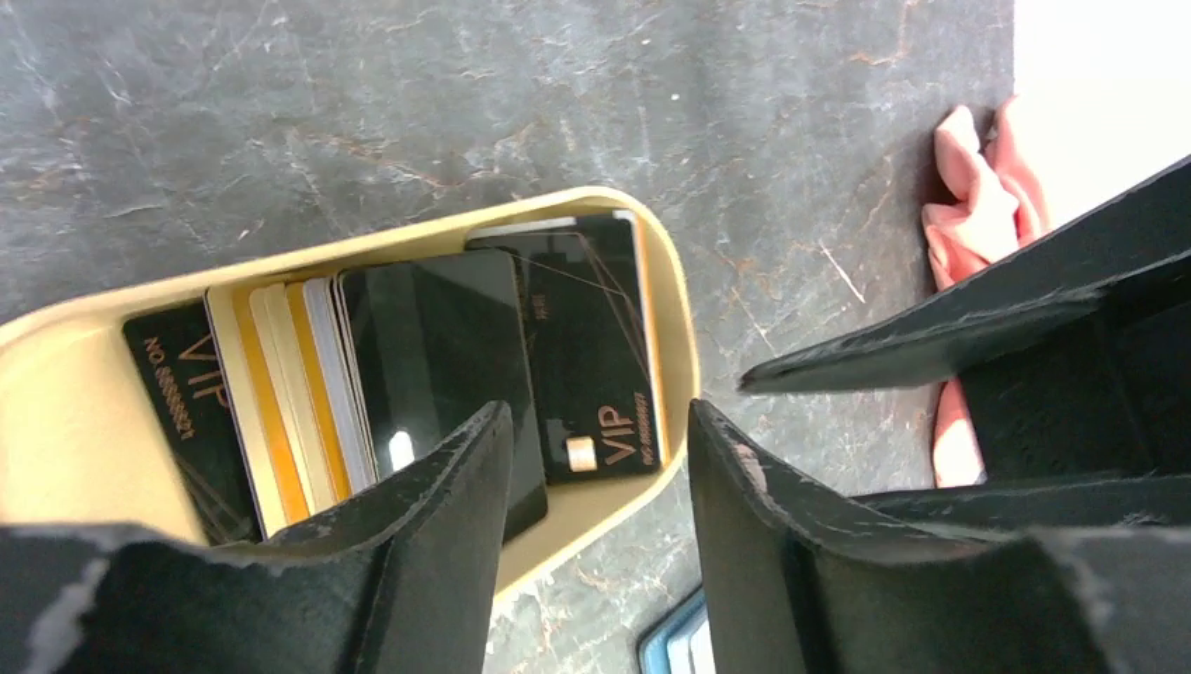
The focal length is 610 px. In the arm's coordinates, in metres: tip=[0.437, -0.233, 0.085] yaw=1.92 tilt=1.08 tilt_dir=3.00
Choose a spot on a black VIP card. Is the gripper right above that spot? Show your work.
Black VIP card: pixel (167, 336)
Going straight down, the gripper lands at: (461, 397)
Offset right in the picture ≈ -0.081 m
Offset up in the picture ≈ 0.019 m
Picture right, in the arm's axes = (cos(yaw), sin(yaw)) = (cos(1.92), sin(1.92)) = (-0.342, 0.940)
Picture up, in the arm's axes = (-sin(yaw), cos(yaw)) = (-0.940, -0.342)
Move = offset right × picture right + offset up × picture up = -0.081 × (-0.342, 0.940) + 0.019 × (-0.940, -0.342) = (0.010, -0.083) m
Goal = tip + move = (0.437, -0.233) + (0.010, -0.083) = (0.447, -0.316) m
Distance to move = √(0.010² + (-0.083)²) = 0.084 m
Lined up (within 0.02 m)? 0.084 ≥ 0.02, so no
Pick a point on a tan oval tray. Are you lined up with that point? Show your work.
Tan oval tray: pixel (89, 471)
Going straight down, the gripper lands at: (461, 397)
Offset right in the picture ≈ -0.094 m
Offset up in the picture ≈ -0.010 m
Picture right, in the arm's axes = (cos(yaw), sin(yaw)) = (cos(1.92), sin(1.92)) = (-0.342, 0.940)
Picture up, in the arm's axes = (-sin(yaw), cos(yaw)) = (-0.940, -0.342)
Move = offset right × picture right + offset up × picture up = -0.094 × (-0.342, 0.940) + (-0.010) × (-0.940, -0.342) = (0.042, -0.085) m
Goal = tip + move = (0.437, -0.233) + (0.042, -0.085) = (0.479, -0.318) m
Distance to move = √(0.042² + (-0.085)²) = 0.095 m
Lined up (within 0.02 m)? 0.095 ≥ 0.02, so no
